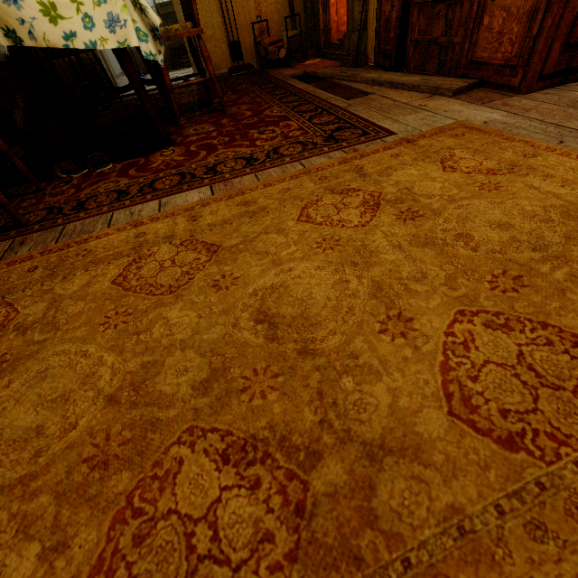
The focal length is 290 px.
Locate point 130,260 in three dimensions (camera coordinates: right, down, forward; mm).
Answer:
(-584, -105, 1065)

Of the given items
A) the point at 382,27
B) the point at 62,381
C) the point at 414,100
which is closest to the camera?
the point at 62,381

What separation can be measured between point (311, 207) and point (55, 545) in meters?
1.11

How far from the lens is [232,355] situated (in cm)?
70

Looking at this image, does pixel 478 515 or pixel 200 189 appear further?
pixel 200 189

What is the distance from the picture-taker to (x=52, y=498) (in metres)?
0.54

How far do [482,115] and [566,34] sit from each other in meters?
0.63

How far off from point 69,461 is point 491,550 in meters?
0.74

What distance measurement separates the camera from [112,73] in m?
3.97

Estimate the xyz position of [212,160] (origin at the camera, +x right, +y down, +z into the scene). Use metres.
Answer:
(-0.45, -0.76, 1.71)

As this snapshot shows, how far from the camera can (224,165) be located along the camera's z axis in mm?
1620

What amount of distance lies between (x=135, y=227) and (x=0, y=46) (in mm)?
3225

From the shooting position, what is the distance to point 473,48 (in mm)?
1973

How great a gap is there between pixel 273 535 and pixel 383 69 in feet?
11.9

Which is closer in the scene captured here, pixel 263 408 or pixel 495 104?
pixel 263 408

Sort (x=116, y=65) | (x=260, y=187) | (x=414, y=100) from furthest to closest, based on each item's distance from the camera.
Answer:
(x=116, y=65)
(x=414, y=100)
(x=260, y=187)

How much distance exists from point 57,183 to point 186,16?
1.69 m

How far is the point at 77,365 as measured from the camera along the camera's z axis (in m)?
0.75

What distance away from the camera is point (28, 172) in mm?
1675

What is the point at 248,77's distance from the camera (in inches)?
145

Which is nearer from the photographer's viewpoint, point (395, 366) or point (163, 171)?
point (395, 366)

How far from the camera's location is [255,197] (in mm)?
1280

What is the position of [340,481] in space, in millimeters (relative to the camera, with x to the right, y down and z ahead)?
(88, 327, 490)
